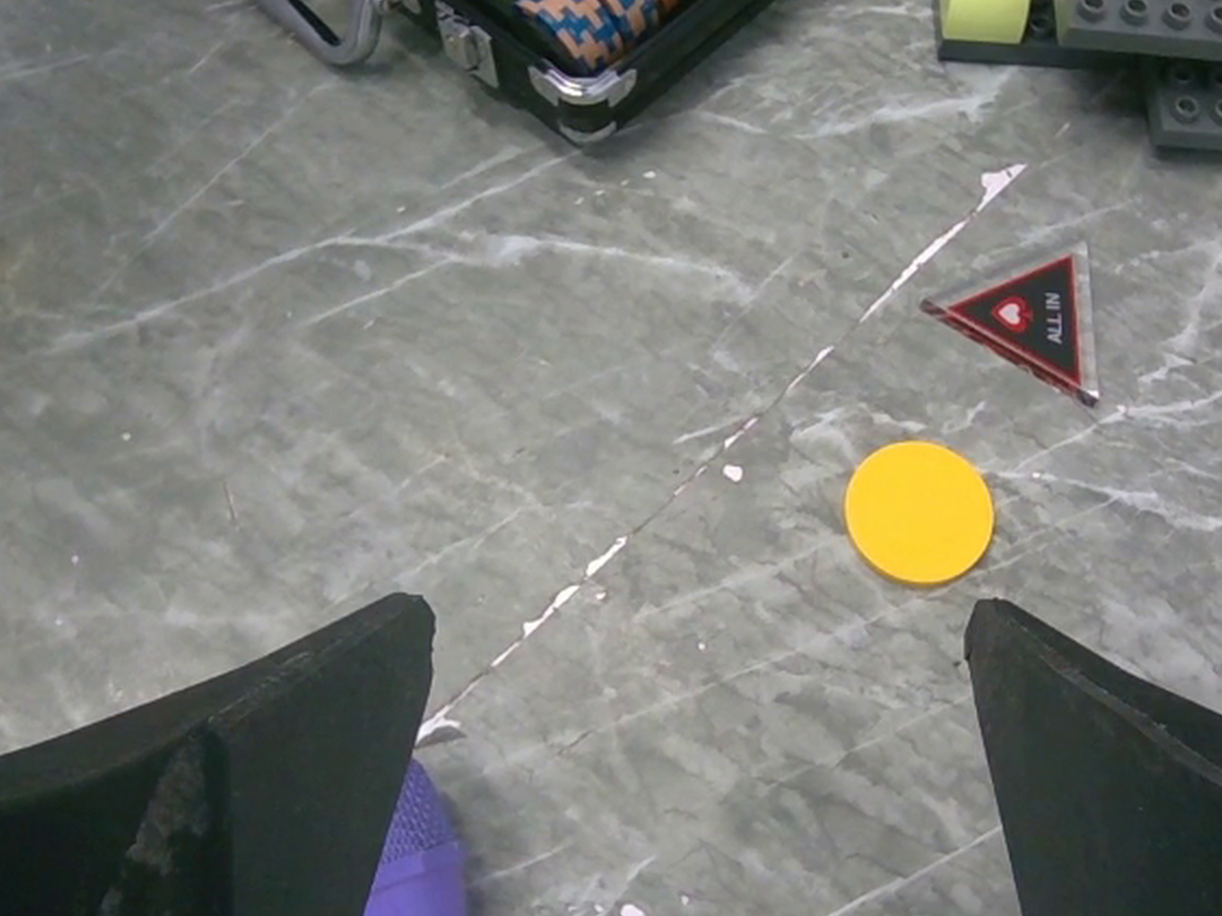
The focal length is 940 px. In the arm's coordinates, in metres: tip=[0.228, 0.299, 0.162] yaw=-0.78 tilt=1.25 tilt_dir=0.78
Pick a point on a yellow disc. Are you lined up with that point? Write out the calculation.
Yellow disc: at (919, 513)
Going straight down, the gripper lands at: (709, 746)
Offset right in the picture ≈ 0.070 m
Offset up in the picture ≈ 0.076 m
Picture right, in the arm's axes = (cos(yaw), sin(yaw)) = (cos(-0.78), sin(-0.78)) = (0.711, -0.703)
Picture up, in the arm's axes = (-sin(yaw), cos(yaw)) = (0.703, 0.711)
Move = offset right × picture right + offset up × picture up = 0.070 × (0.711, -0.703) + 0.076 × (0.703, 0.711) = (0.103, 0.005) m
New position = tip + move = (0.228, 0.299) + (0.103, 0.005) = (0.331, 0.304) m
Length of the move = √(0.103² + 0.005²) = 0.103 m
Lined up (within 0.02 m)? 0.103 ≥ 0.02, so no
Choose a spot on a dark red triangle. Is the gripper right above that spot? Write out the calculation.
Dark red triangle: at (1036, 317)
Going straight down, the gripper lands at: (709, 746)
Offset right in the picture ≈ 0.120 m
Offset up in the picture ≈ 0.154 m
Picture right, in the arm's axes = (cos(yaw), sin(yaw)) = (cos(-0.78), sin(-0.78)) = (0.711, -0.703)
Picture up, in the arm's axes = (-sin(yaw), cos(yaw)) = (0.703, 0.711)
Move = offset right × picture right + offset up × picture up = 0.120 × (0.711, -0.703) + 0.154 × (0.703, 0.711) = (0.194, 0.025) m
New position = tip + move = (0.228, 0.299) + (0.194, 0.025) = (0.422, 0.324) m
Length of the move = √(0.194² + 0.025²) = 0.196 m
Lined up (within 0.02 m)? 0.196 ≥ 0.02, so no
